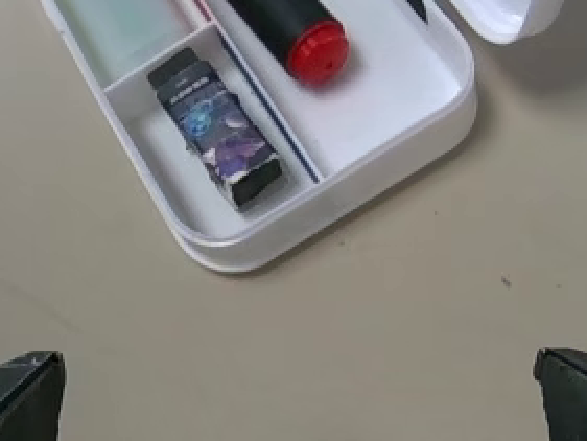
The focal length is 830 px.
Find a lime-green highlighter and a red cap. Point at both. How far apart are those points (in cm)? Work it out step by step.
Lime-green highlighter: at (118, 9), depth ≈ 24.0 cm
Red cap: at (318, 57), depth ≈ 21.1 cm
Offset in the image plane ≈ 6.1 cm
Depth offset = 24.0 - 21.1 = 2.9 cm
Total distance = √(offset in the image plane² + depth offset²) = √(6.1² + 2.9²) = 6.8 cm
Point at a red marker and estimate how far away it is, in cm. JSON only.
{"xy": [285, 15], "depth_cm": 21.3}
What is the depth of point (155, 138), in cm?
23.0
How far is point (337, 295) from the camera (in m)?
0.20
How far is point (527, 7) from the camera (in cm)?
17.6
